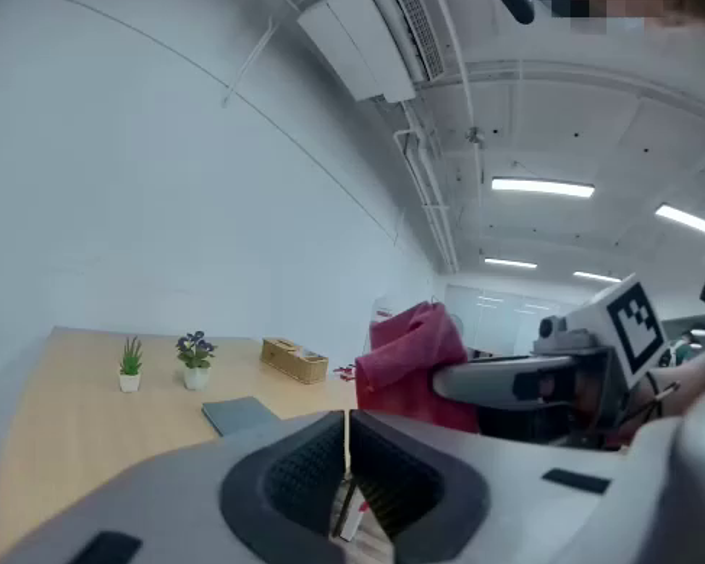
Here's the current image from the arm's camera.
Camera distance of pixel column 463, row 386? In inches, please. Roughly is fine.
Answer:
The depth is 5in.
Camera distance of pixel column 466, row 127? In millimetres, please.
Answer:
Approximately 2456mm.
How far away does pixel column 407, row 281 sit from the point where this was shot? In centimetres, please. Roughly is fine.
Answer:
About 360cm.
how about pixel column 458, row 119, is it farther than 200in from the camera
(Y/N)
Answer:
N.
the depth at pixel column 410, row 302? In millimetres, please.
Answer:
Pixel column 410, row 302 sits about 3792mm away.
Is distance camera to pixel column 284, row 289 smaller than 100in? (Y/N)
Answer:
Y.
